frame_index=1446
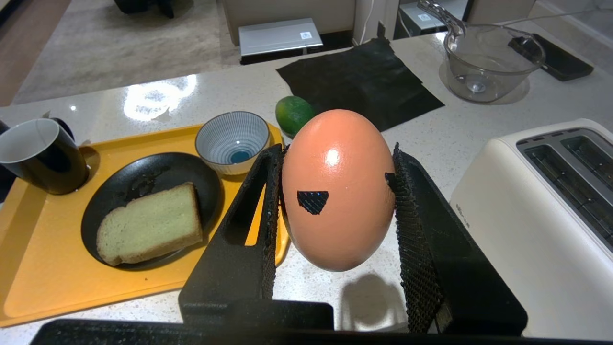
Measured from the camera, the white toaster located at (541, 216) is 276 mm away.
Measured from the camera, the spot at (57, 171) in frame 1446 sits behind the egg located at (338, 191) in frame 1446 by 366 mm.
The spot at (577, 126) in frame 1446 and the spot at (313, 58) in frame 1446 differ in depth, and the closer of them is the spot at (577, 126) in frame 1446.
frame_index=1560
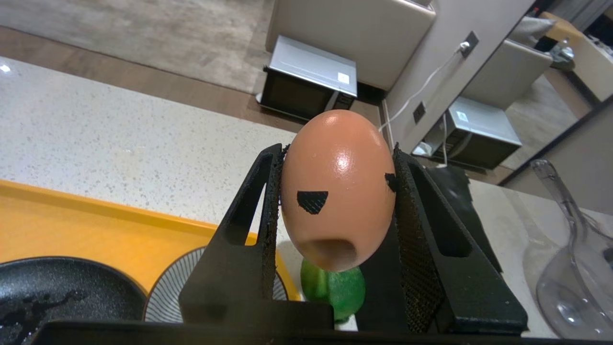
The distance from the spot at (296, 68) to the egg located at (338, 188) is 1590 mm.
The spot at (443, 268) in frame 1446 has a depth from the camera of 73 mm.
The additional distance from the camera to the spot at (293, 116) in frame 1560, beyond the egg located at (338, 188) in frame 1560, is 1639 mm.
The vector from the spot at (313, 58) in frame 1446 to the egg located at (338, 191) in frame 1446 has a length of 674 mm.
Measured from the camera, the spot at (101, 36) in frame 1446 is 2524 mm away.
